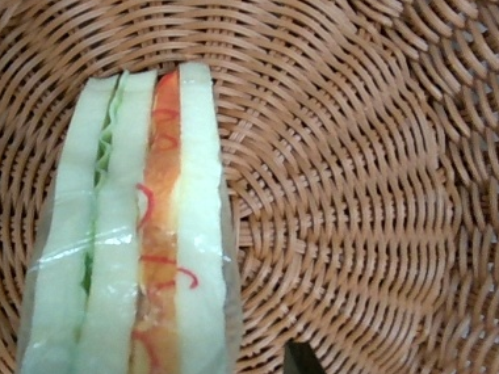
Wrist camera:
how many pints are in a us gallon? there are 8 pints in a us gallon.
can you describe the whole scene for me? a sandwich in clear wrapping sits on the left side of a brown wicker basket, with its layers of pale bread and green and orange filling facing the camera. the woven strands fan out across the rest of the view and curve up at the right. a small dark shape pokes in at the bottom edge.
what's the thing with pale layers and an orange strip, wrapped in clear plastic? it's a packaged sandwich.
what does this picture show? a plastic-wrapped sandwich with green and orange fillings lying in a brown woven basket.
